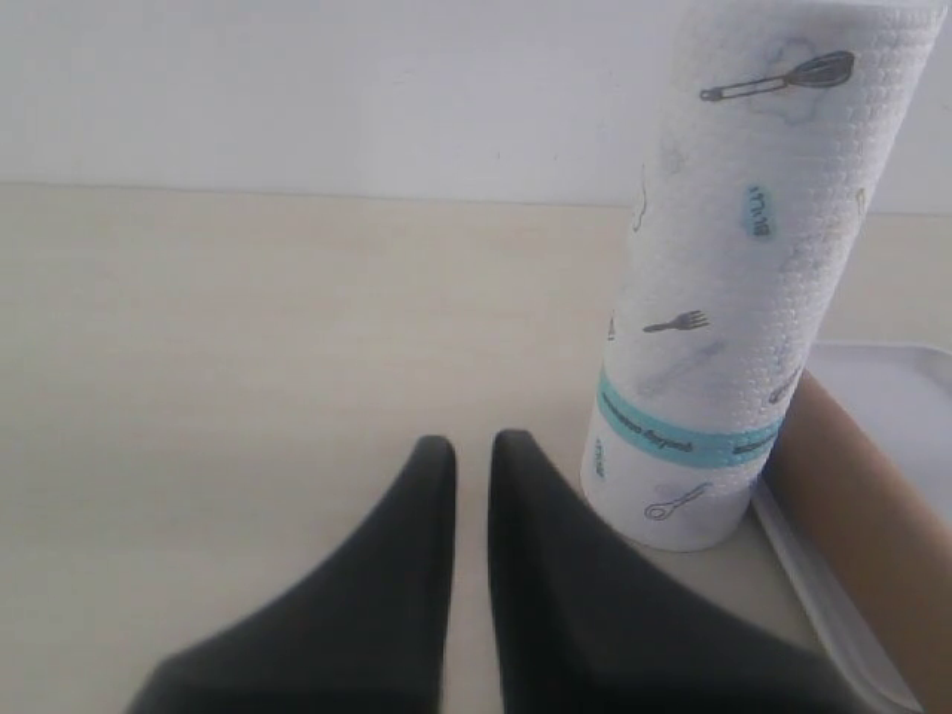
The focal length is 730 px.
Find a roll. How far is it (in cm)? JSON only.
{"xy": [743, 269], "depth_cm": 25.9}
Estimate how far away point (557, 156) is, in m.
0.661
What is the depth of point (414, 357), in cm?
46.2
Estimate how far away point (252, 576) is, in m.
0.317
